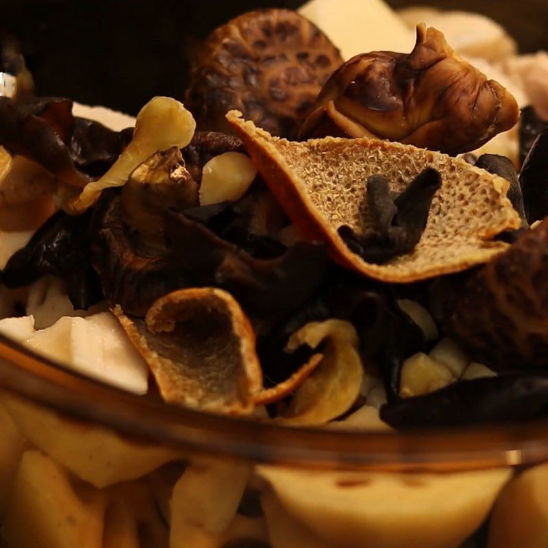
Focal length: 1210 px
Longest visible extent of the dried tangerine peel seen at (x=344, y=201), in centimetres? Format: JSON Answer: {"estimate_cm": 5.8}
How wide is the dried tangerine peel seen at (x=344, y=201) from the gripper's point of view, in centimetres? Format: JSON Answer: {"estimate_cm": 2.6}
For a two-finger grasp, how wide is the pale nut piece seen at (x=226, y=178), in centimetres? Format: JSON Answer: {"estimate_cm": 0.9}
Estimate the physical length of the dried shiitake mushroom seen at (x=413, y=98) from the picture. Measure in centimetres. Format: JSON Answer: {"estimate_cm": 4.1}
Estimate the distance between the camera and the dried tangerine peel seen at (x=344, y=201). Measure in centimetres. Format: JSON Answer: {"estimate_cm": 23.6}
